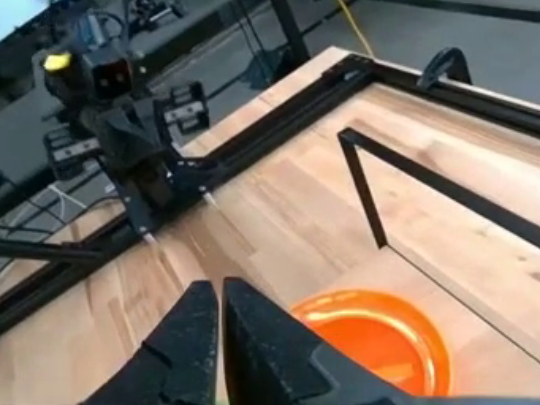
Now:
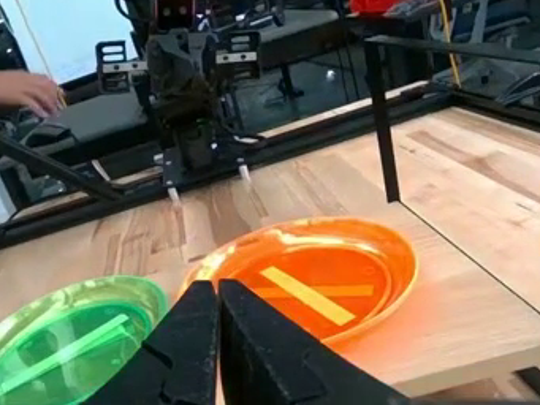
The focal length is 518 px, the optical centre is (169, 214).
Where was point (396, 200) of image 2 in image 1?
[385, 244]
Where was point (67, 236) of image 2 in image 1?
[61, 309]
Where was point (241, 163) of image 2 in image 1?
[204, 191]
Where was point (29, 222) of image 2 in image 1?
[12, 303]
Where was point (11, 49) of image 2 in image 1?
out of view
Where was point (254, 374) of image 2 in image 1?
on the gripper
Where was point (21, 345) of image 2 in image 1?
out of view
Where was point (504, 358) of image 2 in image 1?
out of view
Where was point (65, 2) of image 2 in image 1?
out of view
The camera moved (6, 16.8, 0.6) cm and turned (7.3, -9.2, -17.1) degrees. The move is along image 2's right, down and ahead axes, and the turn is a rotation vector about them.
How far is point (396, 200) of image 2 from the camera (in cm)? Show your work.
In image 1: (385, 244)
Lens distortion: small
Corrected for the turn = (385, 244) rotated by (-7.3, 9.2, 17.1) degrees = (465, 399)
Parallax in y = 399 - 200 = 199 px
Pixels from centre = 399 - 214 = 185 px
Depth = (focal length * move down - pixels from centre * move ahead) / parallax = (518 * 16.8 - 185 * 0.6) / 199 = (8702.4 - 111) / 199 = 8591.4 / 199 = 43.2 cm
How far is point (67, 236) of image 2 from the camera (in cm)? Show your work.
In image 1: (61, 309)
Lens distortion: small
Corrected for the turn = (61, 309) rotated by (-7.3, 9.2, 17.1) degrees = (110, 351)
Parallax in y = 351 - 236 = 115 px
Pixels from centre = 351 - 214 = 137 px
Depth = (focal length * move down - pixels from centre * move ahead) / parallax = (518 * 16.8 - 137 * 0.6) / 115 = (8702.4 - 82.2) / 115 = 8620.2 / 115 = 75.0 cm
